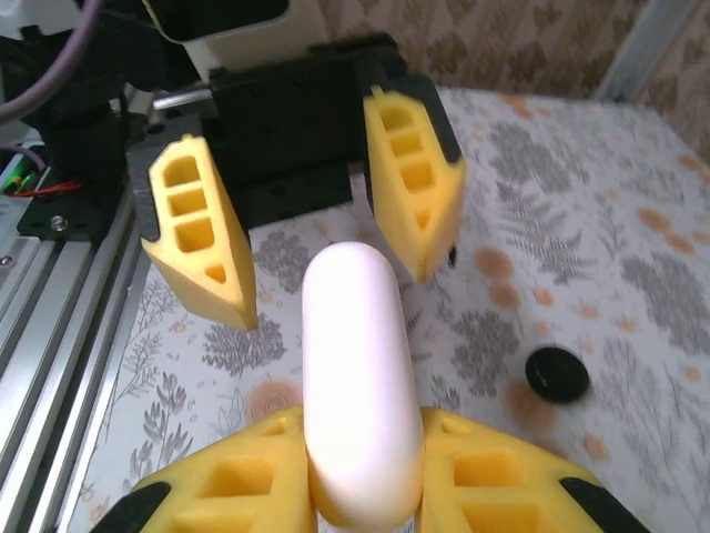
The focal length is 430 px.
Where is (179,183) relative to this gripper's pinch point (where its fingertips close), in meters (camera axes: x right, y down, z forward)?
(-0.060, -0.063, 0.049)

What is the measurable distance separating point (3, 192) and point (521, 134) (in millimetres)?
610

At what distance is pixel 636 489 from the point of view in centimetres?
30.4

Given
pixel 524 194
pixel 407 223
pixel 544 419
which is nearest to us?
pixel 407 223

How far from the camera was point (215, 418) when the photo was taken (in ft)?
0.98

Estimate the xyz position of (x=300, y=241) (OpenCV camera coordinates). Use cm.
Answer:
(-5.6, -2.4, 41.7)

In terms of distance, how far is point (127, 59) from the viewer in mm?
244

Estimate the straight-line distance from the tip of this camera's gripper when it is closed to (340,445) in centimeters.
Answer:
2.4

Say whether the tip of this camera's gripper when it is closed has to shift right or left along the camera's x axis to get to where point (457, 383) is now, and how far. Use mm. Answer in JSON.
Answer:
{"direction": "right", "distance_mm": 77}

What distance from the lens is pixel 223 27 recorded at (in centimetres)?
13.5

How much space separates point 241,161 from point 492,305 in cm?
29.0

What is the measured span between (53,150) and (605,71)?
2.743 ft

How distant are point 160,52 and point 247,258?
15.0 centimetres

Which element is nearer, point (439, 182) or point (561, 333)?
point (439, 182)

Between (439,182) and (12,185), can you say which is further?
(12,185)

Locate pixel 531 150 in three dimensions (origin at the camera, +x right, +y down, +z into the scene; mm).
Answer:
(233, -155, 579)

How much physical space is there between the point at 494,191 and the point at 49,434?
0.47 meters

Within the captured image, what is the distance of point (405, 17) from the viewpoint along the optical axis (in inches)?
25.95

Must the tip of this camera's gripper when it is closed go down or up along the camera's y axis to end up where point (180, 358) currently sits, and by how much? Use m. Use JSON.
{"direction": "down", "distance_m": 0.034}

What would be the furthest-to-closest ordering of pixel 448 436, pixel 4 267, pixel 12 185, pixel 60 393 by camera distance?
pixel 12 185 > pixel 4 267 > pixel 60 393 > pixel 448 436

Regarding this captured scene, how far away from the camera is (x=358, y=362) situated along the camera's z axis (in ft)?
0.25

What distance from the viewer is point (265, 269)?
0.39 metres

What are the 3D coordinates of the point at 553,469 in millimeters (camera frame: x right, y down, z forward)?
(30, 31, 65)

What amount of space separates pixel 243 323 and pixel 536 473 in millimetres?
87

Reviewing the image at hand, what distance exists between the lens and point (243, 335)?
0.34 m

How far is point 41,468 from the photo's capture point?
0.27 m

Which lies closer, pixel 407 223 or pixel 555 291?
pixel 407 223
